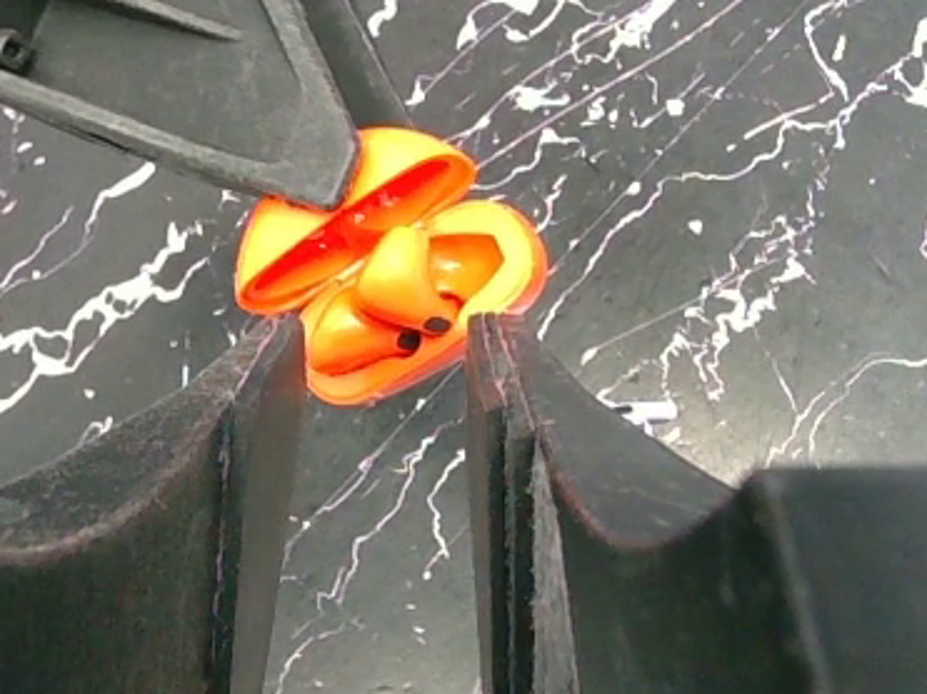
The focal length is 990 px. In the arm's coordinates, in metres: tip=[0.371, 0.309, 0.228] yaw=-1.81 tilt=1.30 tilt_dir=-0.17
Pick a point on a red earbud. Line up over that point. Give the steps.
Red earbud: at (386, 290)
Where the gripper would land: (420, 367)
Gap right in the image ≈ -0.002 m
Gap up in the image ≈ 0.010 m
Image right, in the arm's axes = (cos(yaw), sin(yaw)) = (cos(-1.81), sin(-1.81)) = (-0.237, -0.972)
Image up, in the arm's axes = (-sin(yaw), cos(yaw)) = (0.972, -0.237)
Move = gap right × image right + gap up × image up = -0.002 × (-0.237, -0.972) + 0.010 × (0.972, -0.237) = (0.010, 0.000) m
Target = tip + move = (0.371, 0.309) + (0.010, 0.000) = (0.381, 0.309) m
Distance to move = √(0.010² + 0.000²) = 0.010 m
Lined up before moving (within 0.02 m)? 0.010 < 0.02, so yes
